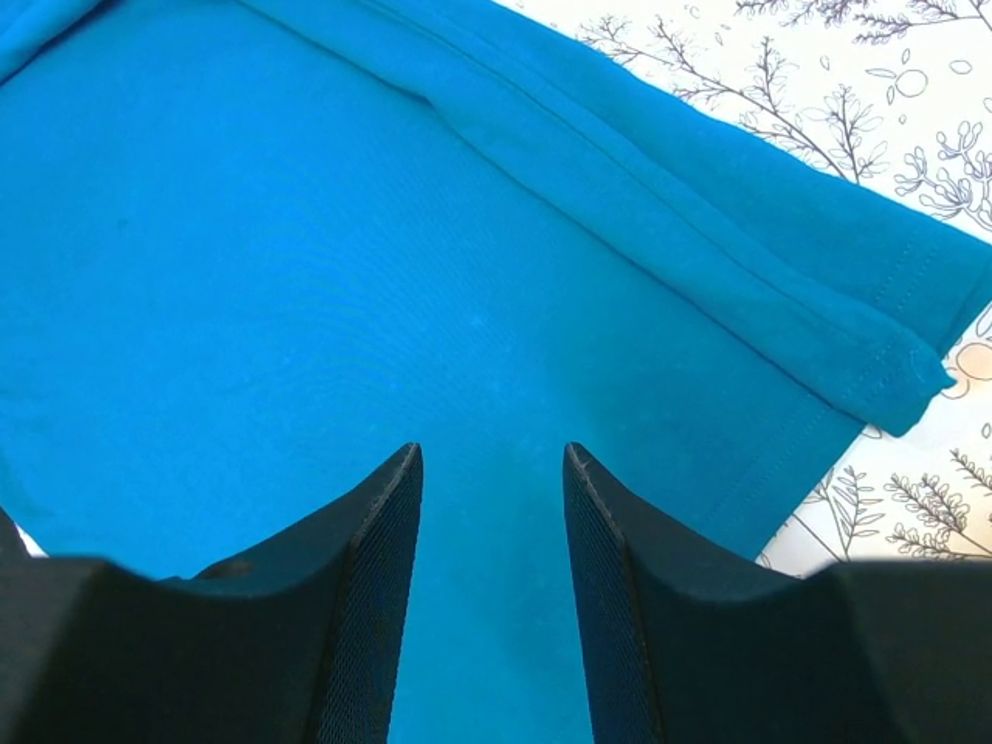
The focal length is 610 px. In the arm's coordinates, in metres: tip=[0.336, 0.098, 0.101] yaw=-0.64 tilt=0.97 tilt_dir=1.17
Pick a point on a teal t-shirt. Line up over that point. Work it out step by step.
Teal t-shirt: pixel (315, 236)
Spot straight below the gripper: (569, 441)
Gap right in the image: about -0.116 m
Gap up in the image: about 0.091 m
Image right, in the arm's axes = (cos(yaw), sin(yaw)) = (cos(-0.64), sin(-0.64)) = (0.802, -0.597)
Image up, in the arm's axes = (-sin(yaw), cos(yaw)) = (0.597, 0.802)
Move = gap right * image right + gap up * image up = -0.116 * (0.802, -0.597) + 0.091 * (0.597, 0.802) = (-0.039, 0.142) m
Target = tip + move = (0.336, 0.098) + (-0.039, 0.142) = (0.297, 0.240) m
Distance to move = sqrt((-0.039)^2 + 0.142^2) = 0.147 m
Lined up before the move (within 0.02 m)? 0.147 >= 0.02, so no
